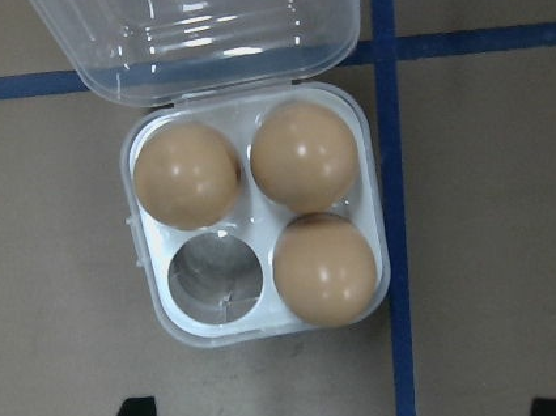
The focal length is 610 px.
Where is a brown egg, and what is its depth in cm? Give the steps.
Position in the image: (323, 260)
Endpoints: (325, 215), (325, 326)
Apparent size = 326 - 215 = 111 px
Actual size ≈ 4.4 cm
Distance = focal length * actual size / apparent size = 610 * 4.4 / 111 = 24.2 cm
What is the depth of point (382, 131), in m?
0.275
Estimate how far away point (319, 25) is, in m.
0.265
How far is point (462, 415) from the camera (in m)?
0.305
